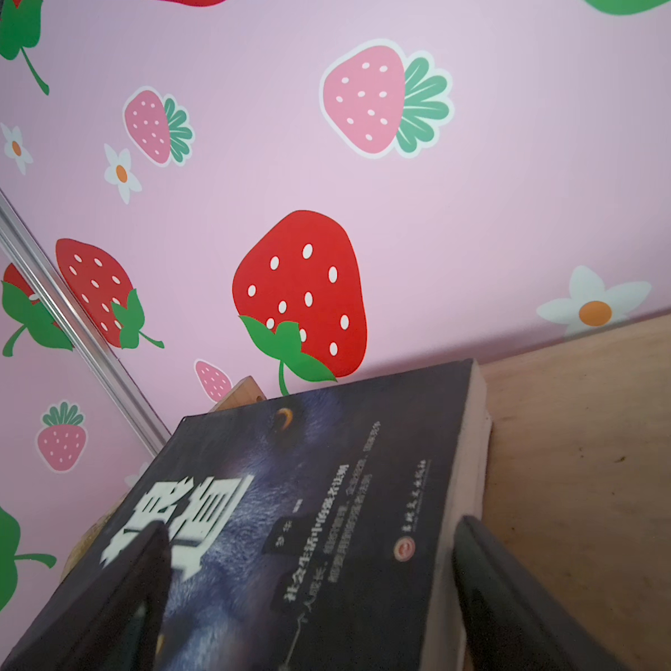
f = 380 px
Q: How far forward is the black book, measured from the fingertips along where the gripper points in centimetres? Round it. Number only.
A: 5
